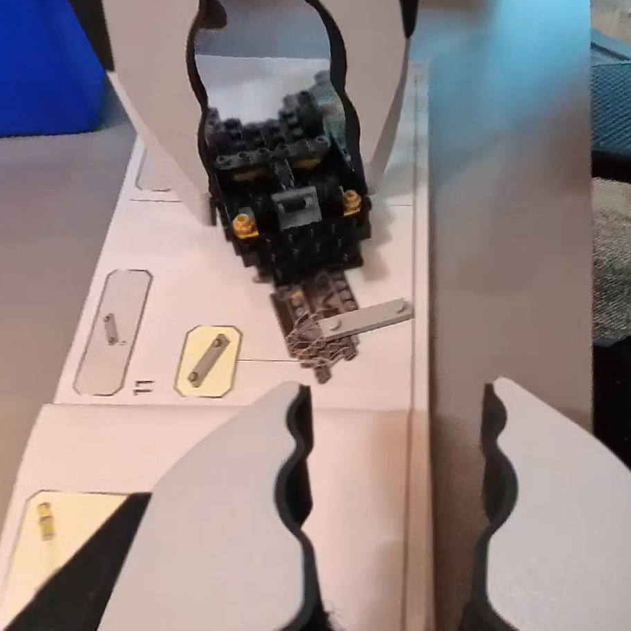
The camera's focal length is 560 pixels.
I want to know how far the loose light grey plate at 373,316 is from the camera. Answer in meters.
0.206 meters
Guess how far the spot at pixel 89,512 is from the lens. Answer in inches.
6.9 inches
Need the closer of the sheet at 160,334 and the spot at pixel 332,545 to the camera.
the spot at pixel 332,545
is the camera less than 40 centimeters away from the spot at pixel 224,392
yes
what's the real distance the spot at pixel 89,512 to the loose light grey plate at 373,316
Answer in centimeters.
11.4 centimeters
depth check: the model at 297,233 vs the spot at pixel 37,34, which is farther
the spot at pixel 37,34
